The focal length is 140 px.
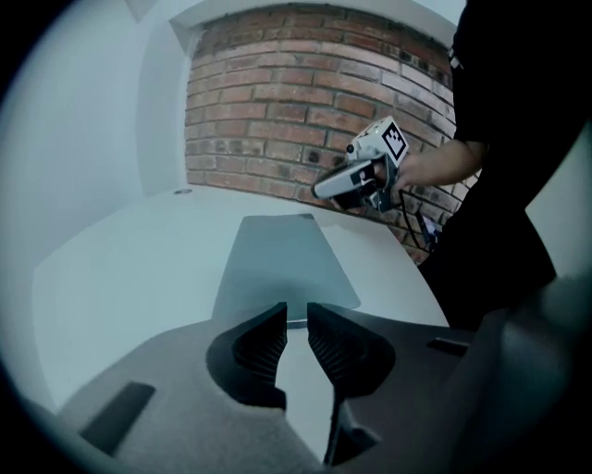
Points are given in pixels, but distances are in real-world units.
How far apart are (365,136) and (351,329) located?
27.7cm

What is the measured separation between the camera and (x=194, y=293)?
13.4 cm

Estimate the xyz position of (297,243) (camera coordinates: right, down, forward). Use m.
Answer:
(0.003, 0.014, 0.252)

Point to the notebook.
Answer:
[282, 264]

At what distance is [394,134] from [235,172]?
451 mm

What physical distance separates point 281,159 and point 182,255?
0.358 meters

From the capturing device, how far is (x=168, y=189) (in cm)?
40.7

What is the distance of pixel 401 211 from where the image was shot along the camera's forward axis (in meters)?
0.400

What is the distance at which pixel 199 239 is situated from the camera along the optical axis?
8.37 inches

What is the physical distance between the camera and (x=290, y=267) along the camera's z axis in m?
0.198

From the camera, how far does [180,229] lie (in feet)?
0.742

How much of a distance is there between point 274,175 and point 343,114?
0.270 m

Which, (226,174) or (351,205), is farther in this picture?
(226,174)

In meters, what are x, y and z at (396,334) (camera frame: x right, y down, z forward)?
(0.046, 0.046, 0.048)

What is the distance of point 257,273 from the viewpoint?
178 mm

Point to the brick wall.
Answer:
[278, 103]

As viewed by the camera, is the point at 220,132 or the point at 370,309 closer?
the point at 370,309

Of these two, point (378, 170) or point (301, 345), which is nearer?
point (301, 345)

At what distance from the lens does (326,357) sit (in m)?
0.077
